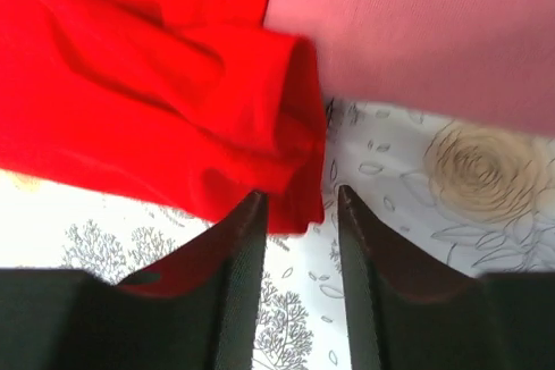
If the end effector travels 5 inches straight along where it's pointed, does it stop short of the red cloth seen at (53, 75)? -> No
For this image, determine the depth of the floral table cloth seen at (490, 200). Answer in inches. -> 6.0
How far left/right must the TCP travel to sit in line with the red cloth seen at (53, 75) in inches? Use signs: + is right. -> -4.4
Tell me if the floral table cloth seen at (490, 200) is further right than the fingers. -> Yes
